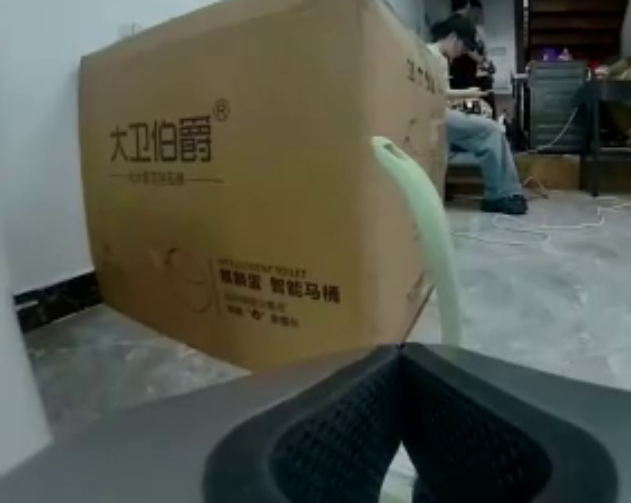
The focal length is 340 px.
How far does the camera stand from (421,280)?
26.67 inches

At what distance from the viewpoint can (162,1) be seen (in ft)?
2.861

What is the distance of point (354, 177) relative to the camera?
0.439m

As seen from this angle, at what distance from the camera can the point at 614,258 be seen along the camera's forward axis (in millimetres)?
866

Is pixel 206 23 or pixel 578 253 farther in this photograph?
pixel 578 253

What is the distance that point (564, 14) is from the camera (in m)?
2.547

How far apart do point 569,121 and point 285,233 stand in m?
2.763

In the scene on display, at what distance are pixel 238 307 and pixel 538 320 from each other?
62.2 cm

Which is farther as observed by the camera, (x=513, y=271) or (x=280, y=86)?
(x=513, y=271)

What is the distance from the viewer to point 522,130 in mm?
2532

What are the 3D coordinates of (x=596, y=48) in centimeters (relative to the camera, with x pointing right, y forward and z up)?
(324.2, 260.2, 233.1)

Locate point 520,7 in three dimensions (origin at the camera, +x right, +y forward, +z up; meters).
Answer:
(2.315, 2.812, 2.853)

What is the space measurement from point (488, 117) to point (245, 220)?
63.63 inches

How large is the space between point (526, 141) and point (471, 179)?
0.988 meters

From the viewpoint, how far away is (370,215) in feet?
1.502

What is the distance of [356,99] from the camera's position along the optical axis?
40.3cm

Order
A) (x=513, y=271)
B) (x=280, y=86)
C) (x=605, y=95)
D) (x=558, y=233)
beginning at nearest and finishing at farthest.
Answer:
(x=280, y=86), (x=513, y=271), (x=558, y=233), (x=605, y=95)

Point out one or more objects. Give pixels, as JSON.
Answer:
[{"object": "pale green toilet brush", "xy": [437, 242]}]
